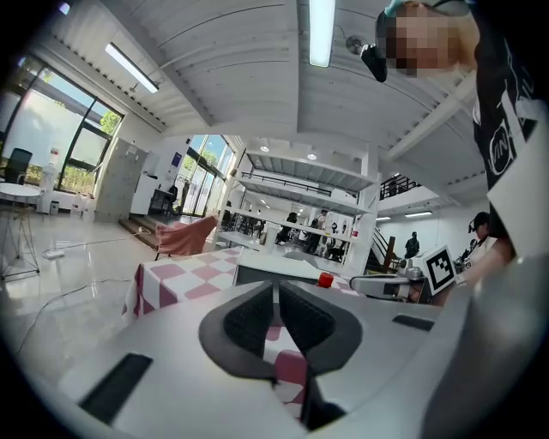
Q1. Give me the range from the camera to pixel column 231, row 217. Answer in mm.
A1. Approximately 4796 millimeters.

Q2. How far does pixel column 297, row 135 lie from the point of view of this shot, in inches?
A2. Pixel column 297, row 135 sits about 86.6 inches away.

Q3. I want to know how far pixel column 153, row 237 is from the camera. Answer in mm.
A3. Around 2013 millimeters.

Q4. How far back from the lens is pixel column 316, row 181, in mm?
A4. Depth: 2153 millimeters.

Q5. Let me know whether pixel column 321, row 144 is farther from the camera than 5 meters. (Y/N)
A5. N

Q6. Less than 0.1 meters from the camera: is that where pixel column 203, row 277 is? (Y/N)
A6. N

